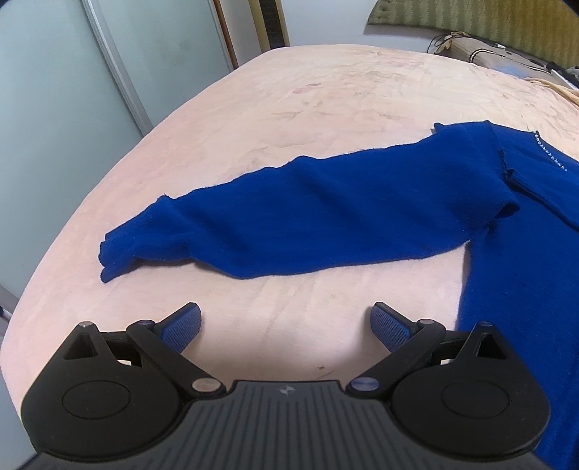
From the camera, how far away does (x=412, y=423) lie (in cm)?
4.3

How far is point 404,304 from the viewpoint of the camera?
5.75 inches

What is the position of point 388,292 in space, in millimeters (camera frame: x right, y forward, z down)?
(61, 153, 32)

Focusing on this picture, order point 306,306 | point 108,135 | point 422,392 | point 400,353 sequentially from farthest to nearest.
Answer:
point 108,135
point 306,306
point 400,353
point 422,392

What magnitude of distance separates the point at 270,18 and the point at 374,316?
1200 millimetres

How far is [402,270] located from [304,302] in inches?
2.58

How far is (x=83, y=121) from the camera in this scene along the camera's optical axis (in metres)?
0.546

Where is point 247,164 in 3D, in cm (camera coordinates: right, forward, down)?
(-3.8, 25.4, -7.3)

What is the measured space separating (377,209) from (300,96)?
0.243 m

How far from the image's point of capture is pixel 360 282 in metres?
0.160

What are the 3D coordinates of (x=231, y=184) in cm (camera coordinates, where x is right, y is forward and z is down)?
(-4.8, 22.8, -4.8)

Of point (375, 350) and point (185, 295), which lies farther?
point (185, 295)

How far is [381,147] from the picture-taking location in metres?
0.240

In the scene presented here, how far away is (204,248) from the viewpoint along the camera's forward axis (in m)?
0.179

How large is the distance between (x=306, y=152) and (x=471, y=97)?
0.982 ft

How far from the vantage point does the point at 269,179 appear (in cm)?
22.0

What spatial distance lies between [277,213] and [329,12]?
4.308 ft

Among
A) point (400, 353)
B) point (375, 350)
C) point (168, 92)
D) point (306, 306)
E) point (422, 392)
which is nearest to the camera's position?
point (422, 392)

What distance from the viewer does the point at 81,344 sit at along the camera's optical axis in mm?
71

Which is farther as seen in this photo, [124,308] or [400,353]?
[124,308]

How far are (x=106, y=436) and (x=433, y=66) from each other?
615 mm

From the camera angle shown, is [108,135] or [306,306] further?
[108,135]

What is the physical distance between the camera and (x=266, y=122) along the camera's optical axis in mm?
304
